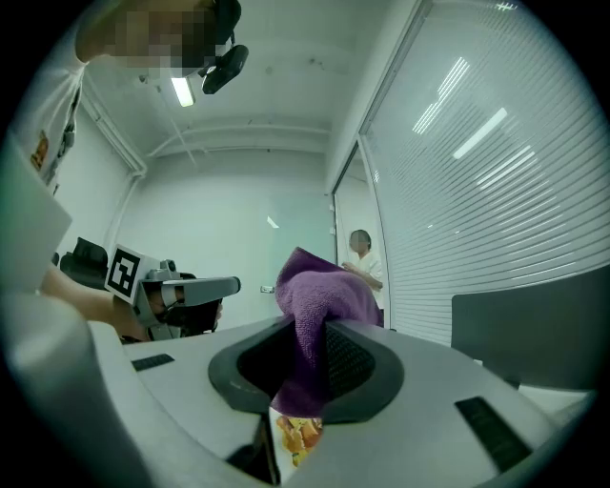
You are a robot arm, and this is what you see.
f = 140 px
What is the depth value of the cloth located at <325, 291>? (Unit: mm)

109

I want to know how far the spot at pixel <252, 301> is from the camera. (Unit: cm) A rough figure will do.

169

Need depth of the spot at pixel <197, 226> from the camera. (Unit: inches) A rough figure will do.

75

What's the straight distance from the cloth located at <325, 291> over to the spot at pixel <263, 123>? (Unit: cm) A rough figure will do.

284

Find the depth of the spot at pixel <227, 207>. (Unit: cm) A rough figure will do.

203

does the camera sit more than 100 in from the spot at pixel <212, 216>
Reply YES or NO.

NO

